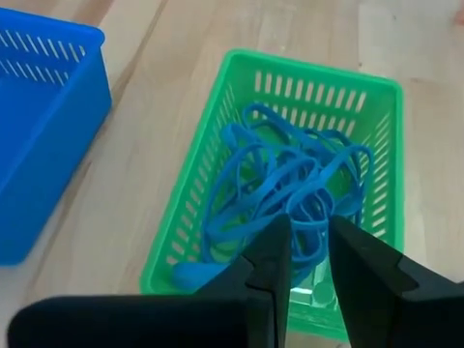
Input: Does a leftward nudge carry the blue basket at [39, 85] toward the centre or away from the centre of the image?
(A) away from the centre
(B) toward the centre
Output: (A)
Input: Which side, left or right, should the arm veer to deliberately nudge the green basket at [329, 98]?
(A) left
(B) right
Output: (B)
